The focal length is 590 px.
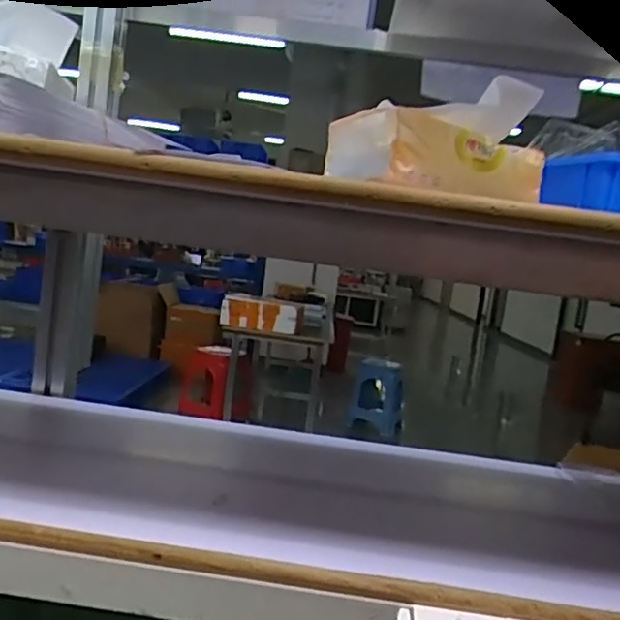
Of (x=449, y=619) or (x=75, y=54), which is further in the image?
(x=75, y=54)

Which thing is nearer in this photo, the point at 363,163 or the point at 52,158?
the point at 52,158

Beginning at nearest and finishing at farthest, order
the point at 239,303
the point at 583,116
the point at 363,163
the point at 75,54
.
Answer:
the point at 363,163 → the point at 75,54 → the point at 583,116 → the point at 239,303

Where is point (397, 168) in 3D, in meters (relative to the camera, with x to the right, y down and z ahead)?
(0.055, -0.089, 0.373)

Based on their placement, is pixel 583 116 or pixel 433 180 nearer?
pixel 433 180

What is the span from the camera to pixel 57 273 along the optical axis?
0.710 meters

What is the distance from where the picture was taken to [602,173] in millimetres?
484

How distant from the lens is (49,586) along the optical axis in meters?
0.432

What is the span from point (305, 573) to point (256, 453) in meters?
0.298

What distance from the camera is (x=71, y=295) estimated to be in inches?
28.55

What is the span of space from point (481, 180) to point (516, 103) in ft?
0.224

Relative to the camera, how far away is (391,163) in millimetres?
375

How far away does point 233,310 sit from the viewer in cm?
287.5

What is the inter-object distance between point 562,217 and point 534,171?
84mm

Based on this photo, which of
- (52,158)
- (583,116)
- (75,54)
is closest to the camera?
(52,158)

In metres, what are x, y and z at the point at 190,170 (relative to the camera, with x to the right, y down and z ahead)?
(-0.071, -0.083, 0.354)

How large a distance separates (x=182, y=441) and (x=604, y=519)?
470mm

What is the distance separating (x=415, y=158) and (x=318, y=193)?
0.232 ft

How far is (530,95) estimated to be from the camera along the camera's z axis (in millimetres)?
413

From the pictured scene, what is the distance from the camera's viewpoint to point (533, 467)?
692 mm

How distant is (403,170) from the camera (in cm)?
37.4

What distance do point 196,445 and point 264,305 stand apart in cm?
212.9

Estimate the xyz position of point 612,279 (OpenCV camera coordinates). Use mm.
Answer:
(222, -22, 434)
